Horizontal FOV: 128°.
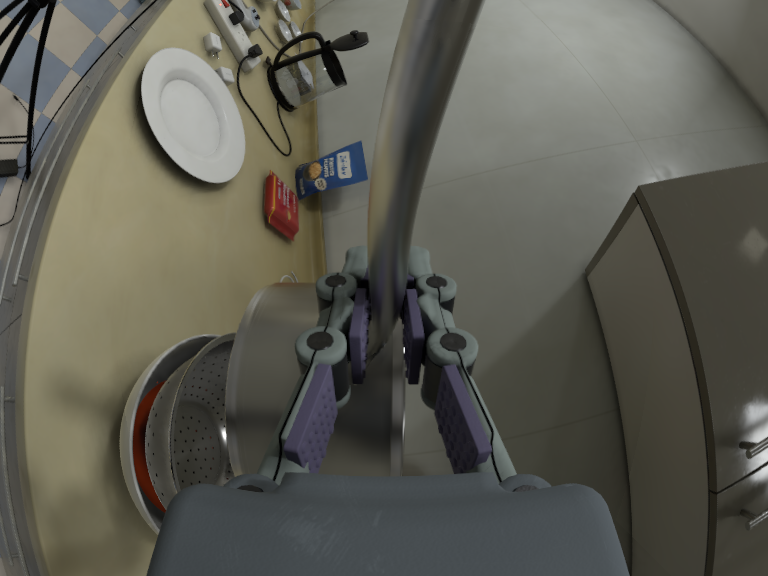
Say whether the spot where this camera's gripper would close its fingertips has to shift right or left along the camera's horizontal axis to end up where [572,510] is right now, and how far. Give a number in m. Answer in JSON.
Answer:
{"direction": "right", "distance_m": 0.028}

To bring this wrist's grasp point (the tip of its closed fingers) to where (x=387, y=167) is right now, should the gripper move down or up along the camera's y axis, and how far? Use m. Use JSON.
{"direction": "up", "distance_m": 0.026}

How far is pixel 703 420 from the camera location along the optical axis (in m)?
0.258

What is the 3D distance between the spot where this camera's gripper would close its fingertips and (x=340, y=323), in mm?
39

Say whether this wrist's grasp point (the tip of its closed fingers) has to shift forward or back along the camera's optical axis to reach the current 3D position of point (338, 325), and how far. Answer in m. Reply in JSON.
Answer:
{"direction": "back", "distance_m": 0.035}

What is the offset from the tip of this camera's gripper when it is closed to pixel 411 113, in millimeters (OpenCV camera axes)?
(4, -33, -82)

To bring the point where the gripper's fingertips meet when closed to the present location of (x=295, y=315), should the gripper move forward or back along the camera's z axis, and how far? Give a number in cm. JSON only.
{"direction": "forward", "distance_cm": 4.5}

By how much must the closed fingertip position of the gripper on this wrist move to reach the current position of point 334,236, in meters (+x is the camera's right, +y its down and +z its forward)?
(-0.127, -0.131, 0.720)

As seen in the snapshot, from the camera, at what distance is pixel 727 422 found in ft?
0.755

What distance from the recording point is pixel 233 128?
570 mm

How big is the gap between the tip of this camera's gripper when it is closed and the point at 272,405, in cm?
8.2

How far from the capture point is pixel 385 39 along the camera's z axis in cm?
107.4

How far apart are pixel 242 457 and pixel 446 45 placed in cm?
18.8

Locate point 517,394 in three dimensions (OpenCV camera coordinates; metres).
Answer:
(0.264, 0.211, 0.622)

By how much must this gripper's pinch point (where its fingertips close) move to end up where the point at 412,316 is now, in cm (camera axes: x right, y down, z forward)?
(0.8, 0.8, -3.3)

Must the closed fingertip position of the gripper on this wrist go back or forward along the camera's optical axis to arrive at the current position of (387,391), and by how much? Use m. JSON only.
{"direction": "forward", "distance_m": 0.021}

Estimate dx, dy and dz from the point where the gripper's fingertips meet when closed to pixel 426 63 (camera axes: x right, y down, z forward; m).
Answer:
(0.006, -0.039, -0.090)

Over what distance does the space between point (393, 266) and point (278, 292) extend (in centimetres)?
12.8

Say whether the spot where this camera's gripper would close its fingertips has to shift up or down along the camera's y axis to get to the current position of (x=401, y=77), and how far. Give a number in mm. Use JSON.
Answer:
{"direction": "up", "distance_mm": 39}
